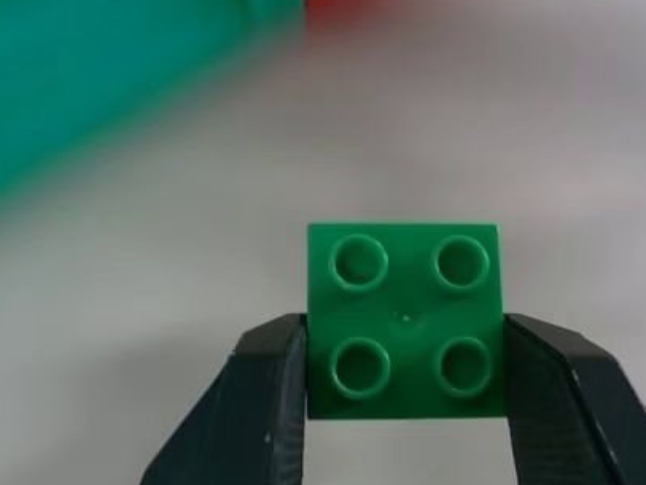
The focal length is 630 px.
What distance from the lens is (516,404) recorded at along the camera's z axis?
88mm

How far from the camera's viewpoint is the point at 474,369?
0.306ft

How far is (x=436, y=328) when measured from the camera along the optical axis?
9.5 cm

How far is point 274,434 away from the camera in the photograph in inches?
2.68

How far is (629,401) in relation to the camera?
2.64 inches

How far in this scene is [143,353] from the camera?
12.0 centimetres

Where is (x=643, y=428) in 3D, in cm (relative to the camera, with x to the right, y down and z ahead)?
(3.4, 2.0, 6.4)

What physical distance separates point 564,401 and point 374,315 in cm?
3.3

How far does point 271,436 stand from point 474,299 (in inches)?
1.67

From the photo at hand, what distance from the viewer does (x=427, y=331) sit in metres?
0.10

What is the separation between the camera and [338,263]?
0.325ft

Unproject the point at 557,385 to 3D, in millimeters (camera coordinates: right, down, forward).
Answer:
(28, 17, 73)

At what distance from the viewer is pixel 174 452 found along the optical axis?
0.07 m

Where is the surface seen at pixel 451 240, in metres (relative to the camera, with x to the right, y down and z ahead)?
(0.020, 0.000, 0.097)

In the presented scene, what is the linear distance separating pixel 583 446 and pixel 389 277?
41mm
